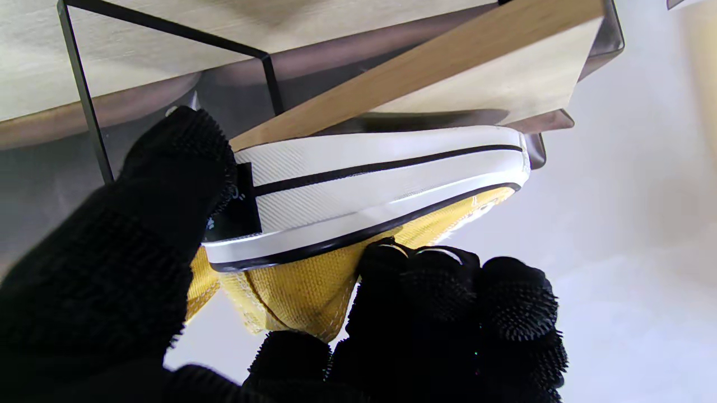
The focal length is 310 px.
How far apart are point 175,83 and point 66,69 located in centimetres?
10.3

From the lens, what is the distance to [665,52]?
353 mm

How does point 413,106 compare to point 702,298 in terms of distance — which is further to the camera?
point 702,298

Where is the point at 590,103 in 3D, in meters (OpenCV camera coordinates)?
(0.288, -0.132, 0.364)

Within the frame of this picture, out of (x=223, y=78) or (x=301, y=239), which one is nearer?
(x=301, y=239)

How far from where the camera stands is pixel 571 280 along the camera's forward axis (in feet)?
1.239

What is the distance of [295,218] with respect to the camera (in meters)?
0.101

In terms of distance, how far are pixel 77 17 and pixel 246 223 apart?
27.5cm

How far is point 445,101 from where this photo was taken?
0.357 ft

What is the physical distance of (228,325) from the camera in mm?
397

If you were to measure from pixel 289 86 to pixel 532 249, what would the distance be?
0.357 meters

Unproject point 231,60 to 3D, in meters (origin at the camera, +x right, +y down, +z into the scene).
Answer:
(-0.137, -0.177, 0.351)

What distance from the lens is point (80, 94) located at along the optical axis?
212 mm

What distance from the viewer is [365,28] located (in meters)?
0.334

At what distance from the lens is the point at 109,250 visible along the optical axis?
0.057m

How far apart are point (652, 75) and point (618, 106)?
5.1 cm

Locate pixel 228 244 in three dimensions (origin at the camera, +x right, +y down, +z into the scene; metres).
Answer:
(-0.039, 0.010, 0.099)

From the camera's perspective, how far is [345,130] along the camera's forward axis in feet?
0.386

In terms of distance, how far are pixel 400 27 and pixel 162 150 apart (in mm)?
351

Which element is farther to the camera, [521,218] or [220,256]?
[521,218]

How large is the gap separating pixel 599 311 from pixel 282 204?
44.9cm
